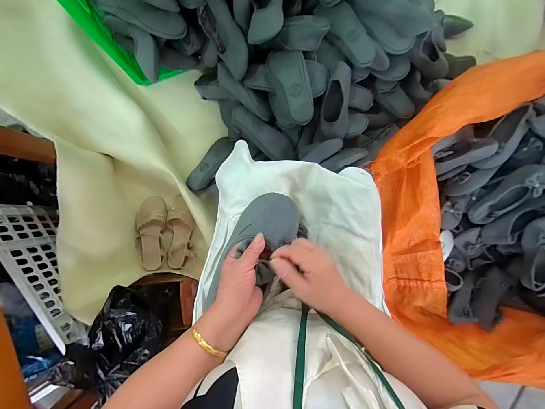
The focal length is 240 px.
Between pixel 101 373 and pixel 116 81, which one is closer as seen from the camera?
pixel 101 373

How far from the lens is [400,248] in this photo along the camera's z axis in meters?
0.846

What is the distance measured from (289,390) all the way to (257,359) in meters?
0.047

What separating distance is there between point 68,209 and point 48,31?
641mm

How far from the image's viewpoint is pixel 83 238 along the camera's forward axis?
2.281 feet

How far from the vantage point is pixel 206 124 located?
33.02 inches

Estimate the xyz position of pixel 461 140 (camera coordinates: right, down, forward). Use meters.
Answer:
(0.658, -0.225, 0.830)

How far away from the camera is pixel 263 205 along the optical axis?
39.5cm

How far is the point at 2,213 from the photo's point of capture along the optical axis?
623 mm

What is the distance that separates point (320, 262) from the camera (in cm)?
32.9

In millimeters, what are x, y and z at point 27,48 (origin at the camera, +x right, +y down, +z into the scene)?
(-813, -517, 792)

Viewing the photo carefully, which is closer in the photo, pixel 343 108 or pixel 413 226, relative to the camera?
pixel 343 108

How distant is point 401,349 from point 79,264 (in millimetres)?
815

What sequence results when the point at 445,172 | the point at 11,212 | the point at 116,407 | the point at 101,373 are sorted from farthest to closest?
the point at 445,172
the point at 11,212
the point at 101,373
the point at 116,407

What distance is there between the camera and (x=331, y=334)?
0.315 m

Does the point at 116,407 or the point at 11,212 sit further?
the point at 11,212

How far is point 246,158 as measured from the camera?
455 millimetres

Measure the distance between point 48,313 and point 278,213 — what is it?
652mm

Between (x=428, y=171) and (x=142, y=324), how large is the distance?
2.946 ft

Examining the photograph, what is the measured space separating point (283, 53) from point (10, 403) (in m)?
0.882

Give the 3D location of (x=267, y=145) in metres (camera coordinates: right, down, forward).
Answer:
(-0.017, -0.187, 0.754)

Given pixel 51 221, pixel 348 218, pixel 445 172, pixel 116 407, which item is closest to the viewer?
pixel 116 407

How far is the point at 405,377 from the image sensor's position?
32.1cm
